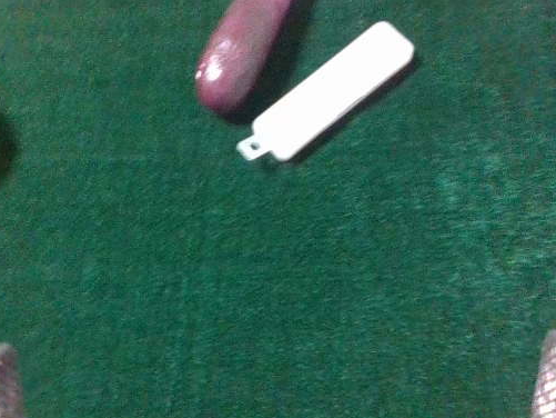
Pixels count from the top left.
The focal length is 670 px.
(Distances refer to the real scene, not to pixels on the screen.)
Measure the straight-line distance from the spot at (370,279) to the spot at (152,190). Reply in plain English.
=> The actual distance between the spot at (370,279) and the spot at (152,190) is close to 16.8 centimeters.
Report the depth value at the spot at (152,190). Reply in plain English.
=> As far as I can tell, the spot at (152,190) is 48.8 centimeters from the camera.
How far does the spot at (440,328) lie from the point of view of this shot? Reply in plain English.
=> From the lens, the spot at (440,328) is about 44.7 centimeters away.
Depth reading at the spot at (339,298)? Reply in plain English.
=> Seen from the camera, the spot at (339,298) lies at a depth of 45.6 centimeters.
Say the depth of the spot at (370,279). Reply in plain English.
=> Looking through the camera, the spot at (370,279) is about 45.9 centimeters away.
